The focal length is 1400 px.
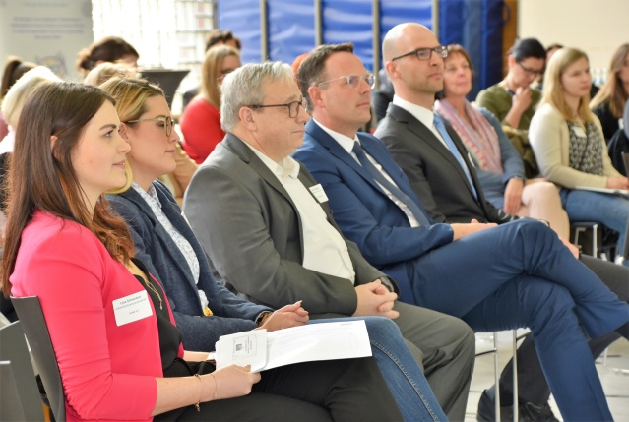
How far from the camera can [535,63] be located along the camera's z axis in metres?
9.36

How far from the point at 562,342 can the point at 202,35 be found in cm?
1274

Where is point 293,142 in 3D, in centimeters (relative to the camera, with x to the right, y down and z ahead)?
(-7, -22, 441)

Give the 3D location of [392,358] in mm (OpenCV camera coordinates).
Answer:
(187, 355, 3355)

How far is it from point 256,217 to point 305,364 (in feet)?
3.30

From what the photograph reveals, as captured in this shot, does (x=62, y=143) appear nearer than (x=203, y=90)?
Yes

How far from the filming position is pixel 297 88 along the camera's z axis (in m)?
4.53

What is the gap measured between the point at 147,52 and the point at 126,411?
13566mm

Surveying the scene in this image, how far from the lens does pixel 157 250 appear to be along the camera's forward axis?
341 centimetres

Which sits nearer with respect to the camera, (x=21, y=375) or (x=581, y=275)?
(x=21, y=375)

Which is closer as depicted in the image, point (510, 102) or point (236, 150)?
point (236, 150)

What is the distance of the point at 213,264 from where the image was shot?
4.16m

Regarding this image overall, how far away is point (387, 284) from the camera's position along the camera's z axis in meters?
4.45

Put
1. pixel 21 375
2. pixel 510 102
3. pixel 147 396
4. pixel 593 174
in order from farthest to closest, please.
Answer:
pixel 510 102
pixel 593 174
pixel 147 396
pixel 21 375

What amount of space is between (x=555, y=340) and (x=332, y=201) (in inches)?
36.4

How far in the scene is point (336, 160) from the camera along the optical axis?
4.93 metres

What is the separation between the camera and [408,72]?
234 inches

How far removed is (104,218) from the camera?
291 centimetres

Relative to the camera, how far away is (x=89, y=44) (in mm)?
10689

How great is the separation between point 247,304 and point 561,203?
4.10 m

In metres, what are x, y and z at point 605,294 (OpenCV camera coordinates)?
(0.96, 0.28, 4.61)

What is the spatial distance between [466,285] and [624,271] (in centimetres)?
101

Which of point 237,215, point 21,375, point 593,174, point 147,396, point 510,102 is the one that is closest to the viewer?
point 21,375
